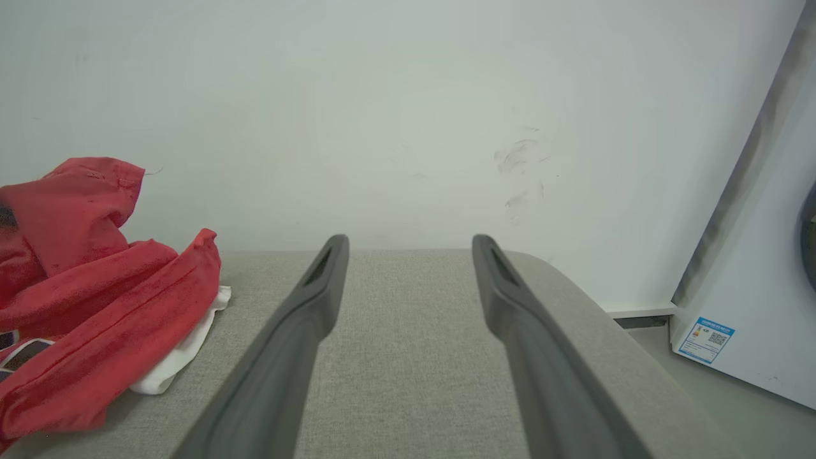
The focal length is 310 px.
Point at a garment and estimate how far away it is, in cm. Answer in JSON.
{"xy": [154, 383], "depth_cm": 21.7}
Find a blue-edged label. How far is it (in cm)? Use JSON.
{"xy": [709, 335], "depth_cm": 69.1}
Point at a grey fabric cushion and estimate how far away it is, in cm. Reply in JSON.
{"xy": [412, 399], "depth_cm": 23.8}
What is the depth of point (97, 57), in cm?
45.6
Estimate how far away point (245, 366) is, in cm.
6.4
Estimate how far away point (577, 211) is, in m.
0.673
